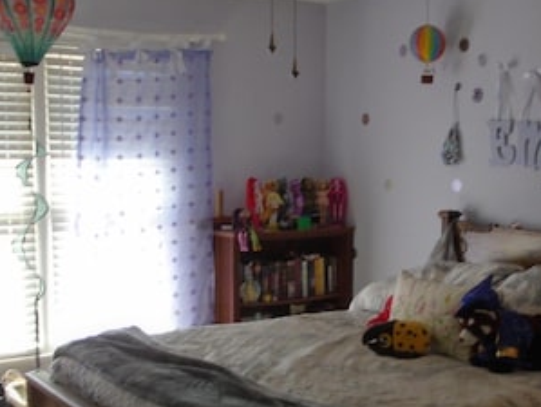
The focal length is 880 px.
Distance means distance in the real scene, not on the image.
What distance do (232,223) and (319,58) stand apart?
121 centimetres

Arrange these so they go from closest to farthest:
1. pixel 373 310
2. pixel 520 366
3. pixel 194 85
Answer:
pixel 520 366
pixel 373 310
pixel 194 85

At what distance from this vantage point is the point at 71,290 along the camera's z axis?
463cm

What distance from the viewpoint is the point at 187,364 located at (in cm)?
297

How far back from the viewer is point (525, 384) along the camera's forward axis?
2.79 m

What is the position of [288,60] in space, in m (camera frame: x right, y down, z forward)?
(0.11, -0.85, 5.29)

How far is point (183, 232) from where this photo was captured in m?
4.89

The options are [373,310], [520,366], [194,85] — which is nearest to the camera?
[520,366]

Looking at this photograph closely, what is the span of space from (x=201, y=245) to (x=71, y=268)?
727 millimetres

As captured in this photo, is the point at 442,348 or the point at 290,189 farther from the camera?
the point at 290,189

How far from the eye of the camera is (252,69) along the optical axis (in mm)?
5164

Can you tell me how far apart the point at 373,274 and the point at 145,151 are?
1.47 meters

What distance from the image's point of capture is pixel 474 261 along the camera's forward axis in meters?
4.09

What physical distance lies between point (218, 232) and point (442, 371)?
2152 millimetres

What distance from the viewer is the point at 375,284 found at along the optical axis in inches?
164

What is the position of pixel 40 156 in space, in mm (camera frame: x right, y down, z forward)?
(-1141, -230, 4555)

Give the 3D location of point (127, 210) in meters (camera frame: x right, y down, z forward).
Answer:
(-0.75, 0.04, 4.74)

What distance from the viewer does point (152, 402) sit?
269 cm

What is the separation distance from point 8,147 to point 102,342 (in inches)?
59.9

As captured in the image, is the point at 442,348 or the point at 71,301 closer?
the point at 442,348

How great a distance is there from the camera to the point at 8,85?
4460 millimetres

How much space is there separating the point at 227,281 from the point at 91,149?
101cm

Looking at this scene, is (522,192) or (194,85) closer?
(522,192)
